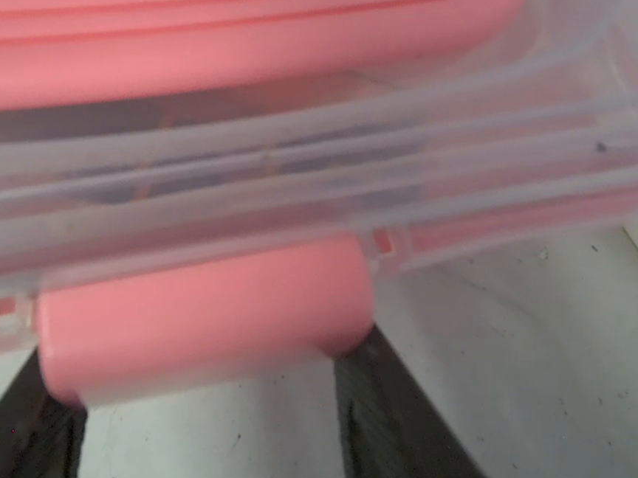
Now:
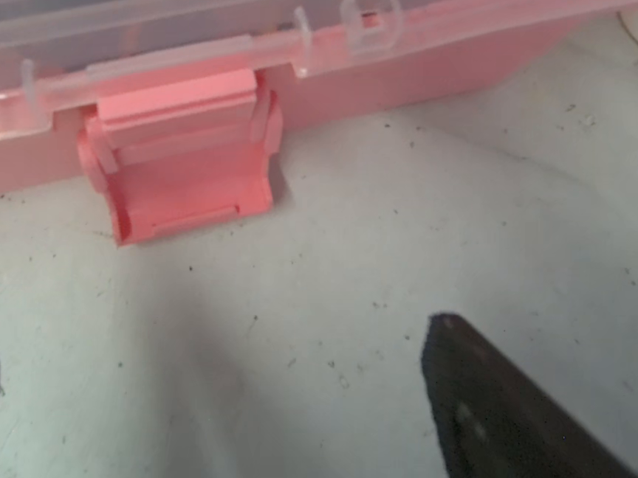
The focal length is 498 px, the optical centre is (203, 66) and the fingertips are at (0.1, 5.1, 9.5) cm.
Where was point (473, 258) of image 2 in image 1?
[434, 384]
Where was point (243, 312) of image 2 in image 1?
[228, 430]
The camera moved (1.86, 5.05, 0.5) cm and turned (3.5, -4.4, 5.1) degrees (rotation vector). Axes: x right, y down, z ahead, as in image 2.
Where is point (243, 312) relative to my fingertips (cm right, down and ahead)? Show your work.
Same point in image 1: (228, 430)
Lens distortion: small
Corrected for the turn = (228, 430) rotated by (-3.5, 4.4, -5.1) degrees = (304, 477)
Parallax in y = 477 - 312 = 165 px
Pixels from centre = 477 - 66 = 411 px
Depth = (focal length * move down - pixels from centre * move ahead) / parallax = (498 * 5.05 - 411 * 0.5) / 165 = (2514.9 - 205.5) / 165 = 2309.4 / 165 = 14.0 cm
Right of the camera ~ 1.1 cm
Down from the camera ~ 6.4 cm
Offset = (right, down, depth) - fingertips = (1.1, 6.4, 14.0) - (0.1, 5.1, 9.5) = (1.0, 1.3, 4.5) cm
Between the fingers? no
